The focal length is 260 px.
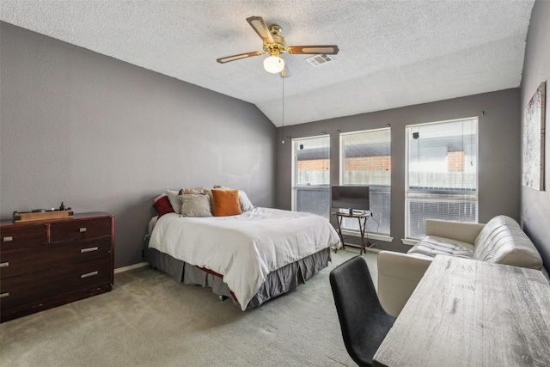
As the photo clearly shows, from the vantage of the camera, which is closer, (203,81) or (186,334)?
(186,334)

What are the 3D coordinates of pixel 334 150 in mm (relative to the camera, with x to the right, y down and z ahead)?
(1188, -649, 5090)

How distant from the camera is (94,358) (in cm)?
179

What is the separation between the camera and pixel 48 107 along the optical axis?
9.38 feet

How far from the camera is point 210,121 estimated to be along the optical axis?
452 centimetres

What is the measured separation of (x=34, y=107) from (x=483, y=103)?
5617 mm

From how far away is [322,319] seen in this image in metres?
2.32

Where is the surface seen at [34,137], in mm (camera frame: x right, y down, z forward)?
(-2603, -494, 2773)

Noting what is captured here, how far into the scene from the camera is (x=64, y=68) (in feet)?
9.75

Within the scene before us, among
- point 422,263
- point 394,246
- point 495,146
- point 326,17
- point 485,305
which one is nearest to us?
point 485,305

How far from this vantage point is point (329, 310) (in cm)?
247

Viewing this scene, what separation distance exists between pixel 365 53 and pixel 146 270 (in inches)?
159

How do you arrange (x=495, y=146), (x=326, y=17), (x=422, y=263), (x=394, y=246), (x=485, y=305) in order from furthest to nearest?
(x=394, y=246), (x=495, y=146), (x=326, y=17), (x=422, y=263), (x=485, y=305)

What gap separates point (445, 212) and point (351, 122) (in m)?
2.21

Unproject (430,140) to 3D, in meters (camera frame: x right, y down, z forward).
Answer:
(2.48, -0.69, 4.10)

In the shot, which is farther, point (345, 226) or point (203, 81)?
point (345, 226)

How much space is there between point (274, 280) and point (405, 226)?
270cm

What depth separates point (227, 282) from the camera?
94.1 inches

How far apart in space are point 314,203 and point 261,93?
2.48 metres

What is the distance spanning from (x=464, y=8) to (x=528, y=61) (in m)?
1.04

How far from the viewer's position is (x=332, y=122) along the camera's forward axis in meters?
5.13

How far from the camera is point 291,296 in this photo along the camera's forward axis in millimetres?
2781

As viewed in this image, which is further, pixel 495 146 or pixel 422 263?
pixel 495 146
